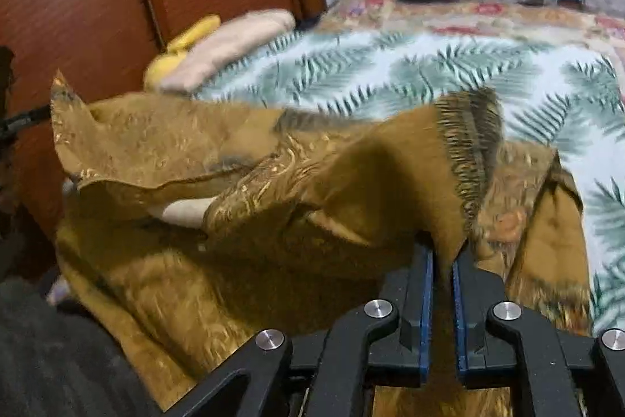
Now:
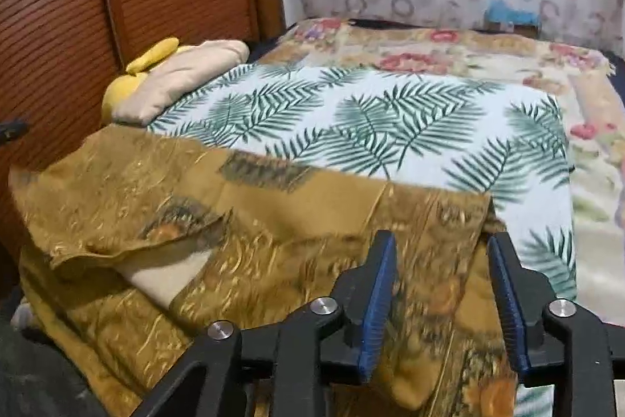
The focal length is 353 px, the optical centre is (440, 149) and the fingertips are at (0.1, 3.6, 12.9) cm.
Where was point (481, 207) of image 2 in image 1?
[547, 155]
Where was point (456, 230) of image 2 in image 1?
[522, 169]
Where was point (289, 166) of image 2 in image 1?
[345, 119]
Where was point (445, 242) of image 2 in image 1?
[509, 179]
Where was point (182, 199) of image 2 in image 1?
[232, 154]
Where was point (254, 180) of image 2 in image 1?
[308, 132]
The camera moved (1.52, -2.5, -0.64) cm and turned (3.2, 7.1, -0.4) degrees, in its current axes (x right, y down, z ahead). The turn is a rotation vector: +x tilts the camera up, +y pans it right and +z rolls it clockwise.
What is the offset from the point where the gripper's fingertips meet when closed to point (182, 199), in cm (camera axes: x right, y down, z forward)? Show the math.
Match in image 1: (232, 154)
Lens distortion: too large to triangulate
Estimated depth: about 24.9 cm
Right of the camera: about -22.8 cm
Down from the camera: about 4.5 cm
Offset = (right, down, depth) - fingertips = (-22.8, 4.5, 24.9) - (0.1, 3.6, 12.9) = (-22.9, 0.9, 12.0) cm
If I closed now, would that point be between the fingertips? no
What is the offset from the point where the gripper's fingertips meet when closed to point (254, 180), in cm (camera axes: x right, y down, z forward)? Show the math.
Match in image 1: (308, 132)
Lens distortion: too large to triangulate
Estimated depth: about 27.2 cm
Right of the camera: about -16.0 cm
Down from the camera: about 2.7 cm
Offset = (right, down, depth) - fingertips = (-16.0, 2.7, 27.2) - (0.1, 3.6, 12.9) = (-16.1, -0.9, 14.3) cm
If I closed now, would that point be between the fingertips? no
